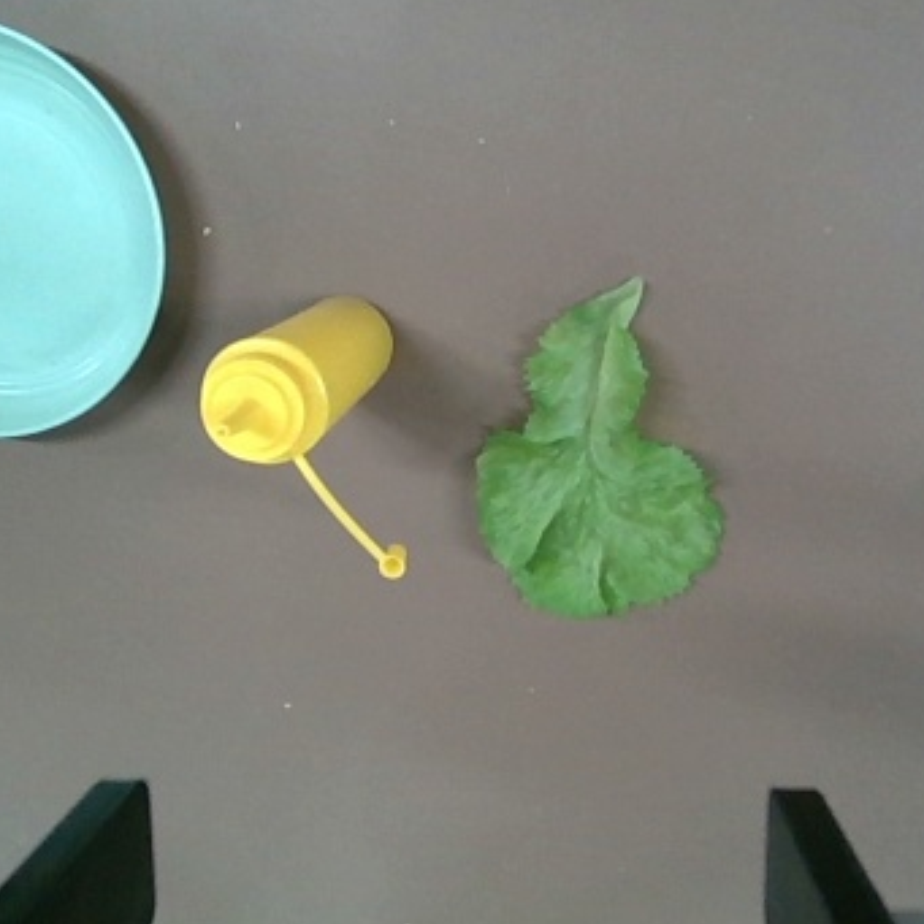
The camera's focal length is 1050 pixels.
Operator: Which sideways nudge to the leaf is the risky one with the yellow bottle at x=280, y=386 nearby, right or left from the camera's view?
Robot: left
Operator: Asked which side of the yellow bottle at x=280, y=386 the leaf is on, which answer would be the truth, left or right?
Robot: right
